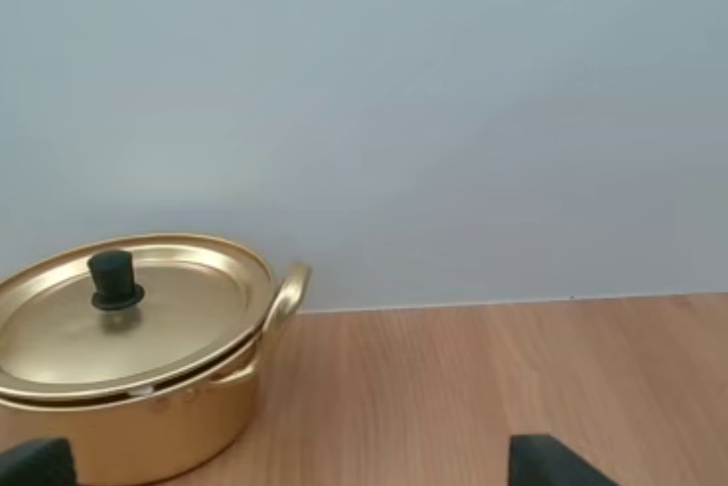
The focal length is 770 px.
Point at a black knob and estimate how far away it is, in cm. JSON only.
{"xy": [115, 279], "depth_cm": 39.5}
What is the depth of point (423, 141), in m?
0.477
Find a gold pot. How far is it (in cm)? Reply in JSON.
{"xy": [152, 427], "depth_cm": 36.7}
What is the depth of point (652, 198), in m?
0.501
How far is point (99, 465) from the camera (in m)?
0.376
